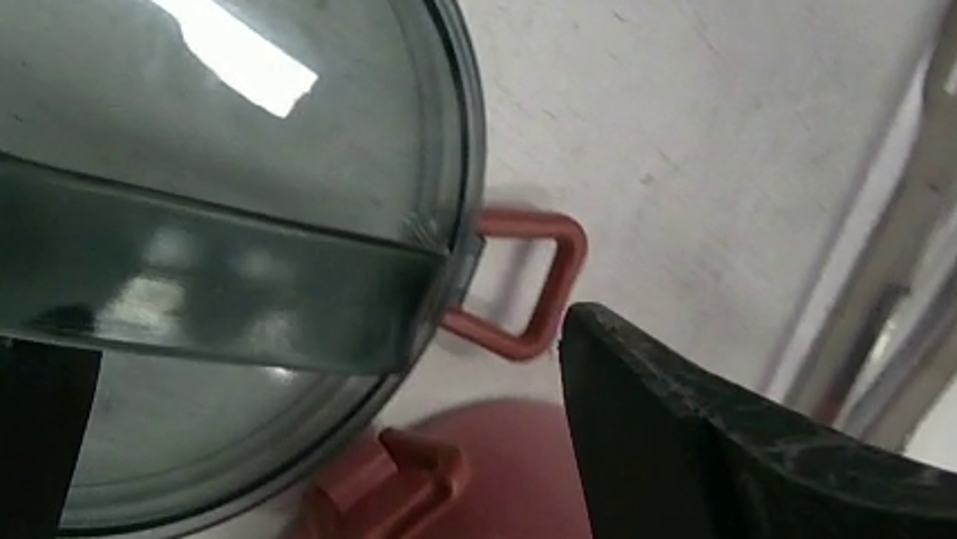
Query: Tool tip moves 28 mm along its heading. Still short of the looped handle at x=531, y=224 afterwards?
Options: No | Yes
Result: Yes
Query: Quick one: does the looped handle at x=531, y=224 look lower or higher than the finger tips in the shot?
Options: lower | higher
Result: higher
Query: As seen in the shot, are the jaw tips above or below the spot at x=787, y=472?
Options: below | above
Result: above
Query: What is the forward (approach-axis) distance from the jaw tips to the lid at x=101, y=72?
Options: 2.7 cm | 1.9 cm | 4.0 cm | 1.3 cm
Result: 4.0 cm
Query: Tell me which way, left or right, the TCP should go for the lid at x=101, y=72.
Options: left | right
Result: left
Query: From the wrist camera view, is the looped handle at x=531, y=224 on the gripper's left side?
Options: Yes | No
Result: No
